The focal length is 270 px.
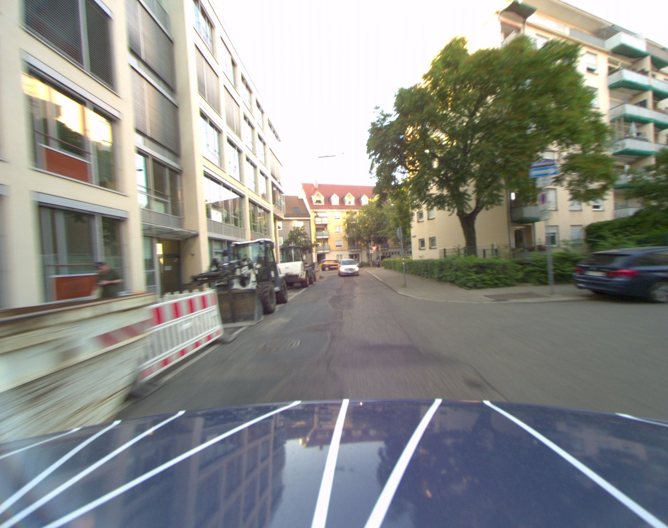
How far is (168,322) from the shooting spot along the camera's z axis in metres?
4.36

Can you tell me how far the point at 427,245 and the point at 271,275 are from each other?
19.6 meters

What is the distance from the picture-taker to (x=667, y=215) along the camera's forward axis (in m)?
13.2

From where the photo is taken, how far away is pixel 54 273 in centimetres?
709

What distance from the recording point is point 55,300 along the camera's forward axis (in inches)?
278

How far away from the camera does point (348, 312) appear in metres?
8.54

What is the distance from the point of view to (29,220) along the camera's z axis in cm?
644

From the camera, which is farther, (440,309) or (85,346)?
(440,309)

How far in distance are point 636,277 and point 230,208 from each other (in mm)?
18221

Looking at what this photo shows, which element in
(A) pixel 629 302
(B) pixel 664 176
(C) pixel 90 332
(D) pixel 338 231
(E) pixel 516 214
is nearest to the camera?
(C) pixel 90 332

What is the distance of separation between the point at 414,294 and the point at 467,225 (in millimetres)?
8025

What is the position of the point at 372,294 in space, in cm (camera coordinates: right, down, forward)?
(179, 138, 1235)

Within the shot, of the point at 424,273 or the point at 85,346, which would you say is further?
the point at 424,273

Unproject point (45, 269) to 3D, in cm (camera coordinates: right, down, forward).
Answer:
(-684, 13, 686)

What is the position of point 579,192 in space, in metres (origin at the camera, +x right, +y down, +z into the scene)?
(10.82, -3.15, 11.47)

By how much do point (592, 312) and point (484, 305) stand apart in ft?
8.52

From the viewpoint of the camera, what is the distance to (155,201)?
1357 centimetres

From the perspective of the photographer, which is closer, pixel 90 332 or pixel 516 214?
pixel 90 332

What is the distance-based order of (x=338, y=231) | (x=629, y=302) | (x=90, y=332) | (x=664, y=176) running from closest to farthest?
(x=90, y=332) → (x=629, y=302) → (x=664, y=176) → (x=338, y=231)

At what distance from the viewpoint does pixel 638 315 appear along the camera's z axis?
6115 mm

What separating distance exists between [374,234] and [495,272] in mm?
42808

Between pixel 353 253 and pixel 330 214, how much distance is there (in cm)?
968

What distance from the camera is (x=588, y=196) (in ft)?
37.2
